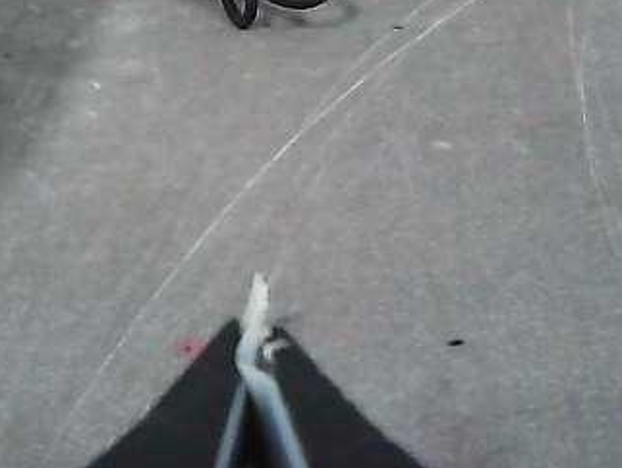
Operator: Which is the more faraway one, the spot at pixel <458, 4> or the spot at pixel <26, 258>?
Robot: The spot at pixel <458, 4>.
Operator: Which is the more faraway one, the spot at pixel <68, 55> or the spot at pixel <615, 140>?
Robot: The spot at pixel <68, 55>.
Operator: Which is the more faraway one, the spot at pixel <505, 188> or the spot at pixel <161, 49>?
Robot: The spot at pixel <161, 49>.
Operator: What's the spatial distance between the spot at pixel <26, 258> and the spot at pixel <265, 101>?
Robot: 0.147m.
